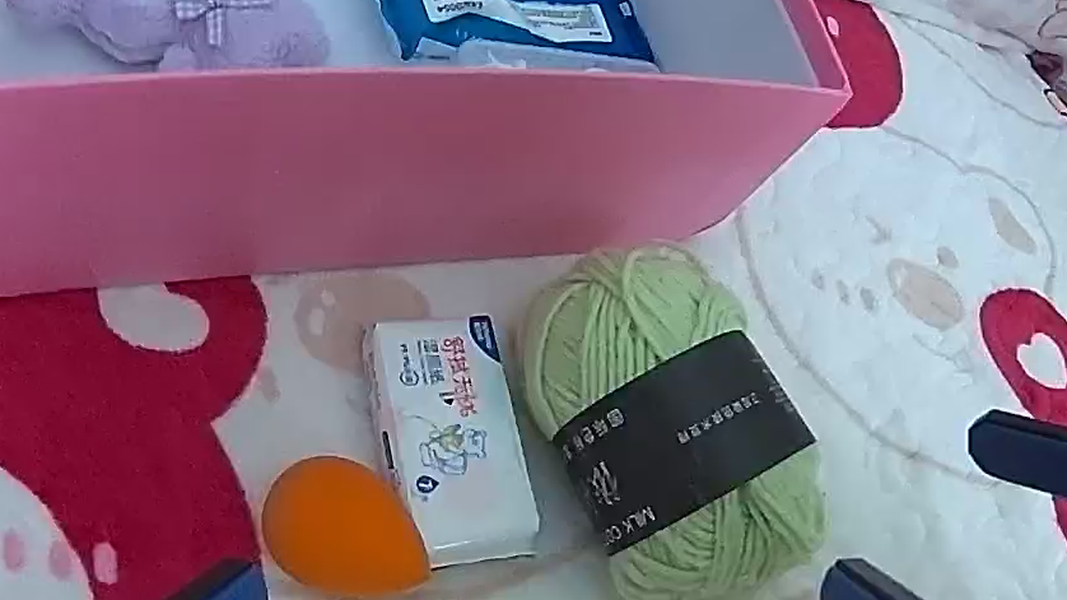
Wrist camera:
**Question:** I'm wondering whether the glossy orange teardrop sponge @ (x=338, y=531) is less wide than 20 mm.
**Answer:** no

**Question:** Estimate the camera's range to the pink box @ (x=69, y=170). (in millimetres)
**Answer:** 227

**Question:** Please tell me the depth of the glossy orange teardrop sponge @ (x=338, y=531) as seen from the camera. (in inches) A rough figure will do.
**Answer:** 10

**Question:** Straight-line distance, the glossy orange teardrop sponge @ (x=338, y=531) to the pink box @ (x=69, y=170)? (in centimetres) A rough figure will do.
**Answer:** 13

